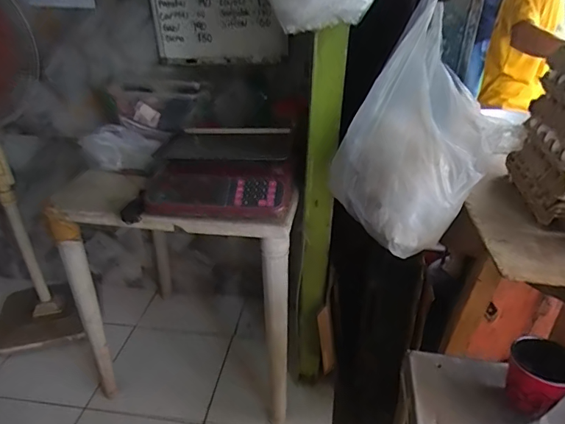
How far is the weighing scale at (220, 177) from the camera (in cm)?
110.0
